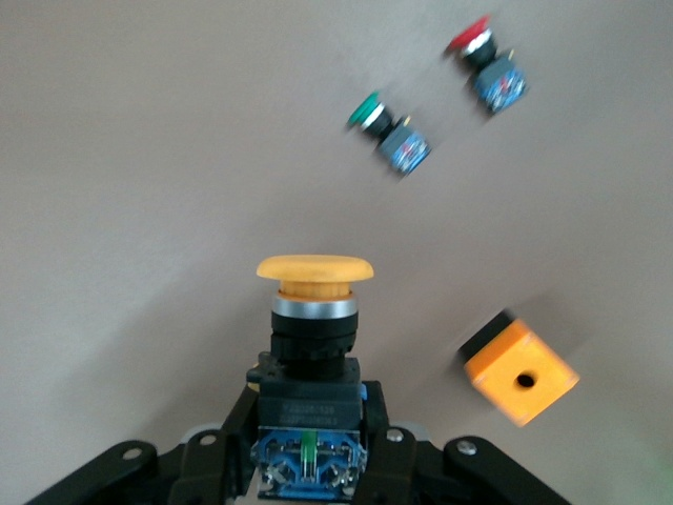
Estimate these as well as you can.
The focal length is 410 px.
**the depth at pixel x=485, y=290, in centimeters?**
approximately 44.7cm

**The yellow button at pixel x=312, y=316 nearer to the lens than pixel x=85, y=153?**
yes

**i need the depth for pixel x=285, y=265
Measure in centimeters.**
approximately 13.2cm

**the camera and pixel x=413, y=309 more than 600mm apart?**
no

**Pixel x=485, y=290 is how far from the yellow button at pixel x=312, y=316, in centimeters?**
approximately 36.3cm

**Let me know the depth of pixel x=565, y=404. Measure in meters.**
approximately 0.482m

